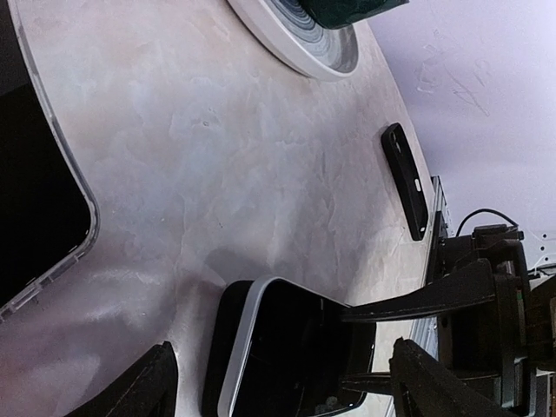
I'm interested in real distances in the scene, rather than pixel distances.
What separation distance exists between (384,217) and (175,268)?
239 mm

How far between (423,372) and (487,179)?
66.0cm

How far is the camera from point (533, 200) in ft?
1.744

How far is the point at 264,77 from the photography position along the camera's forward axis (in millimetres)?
188

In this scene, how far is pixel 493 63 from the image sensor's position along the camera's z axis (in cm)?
43.0

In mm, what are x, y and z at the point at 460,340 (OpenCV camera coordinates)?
(99, 71, 137)

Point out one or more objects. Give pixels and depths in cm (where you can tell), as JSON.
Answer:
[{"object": "plate", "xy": [294, 48], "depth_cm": 18.1}, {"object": "clear-rimmed phone case", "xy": [43, 200]}, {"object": "slab", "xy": [407, 179]}]

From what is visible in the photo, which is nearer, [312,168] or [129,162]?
[129,162]

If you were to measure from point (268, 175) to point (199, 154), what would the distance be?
4.7cm

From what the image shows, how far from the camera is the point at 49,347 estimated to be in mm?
75

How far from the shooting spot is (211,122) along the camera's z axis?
0.485 ft

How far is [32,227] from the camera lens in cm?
7.2

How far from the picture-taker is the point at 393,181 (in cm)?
35.2

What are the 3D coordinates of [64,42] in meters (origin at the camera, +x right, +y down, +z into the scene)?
(-0.087, -0.068, 0.090)

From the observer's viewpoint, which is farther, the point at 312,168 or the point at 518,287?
the point at 312,168

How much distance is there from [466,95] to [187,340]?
61.8 cm

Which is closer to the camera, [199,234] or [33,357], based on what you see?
[33,357]

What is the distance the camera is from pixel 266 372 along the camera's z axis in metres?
0.129
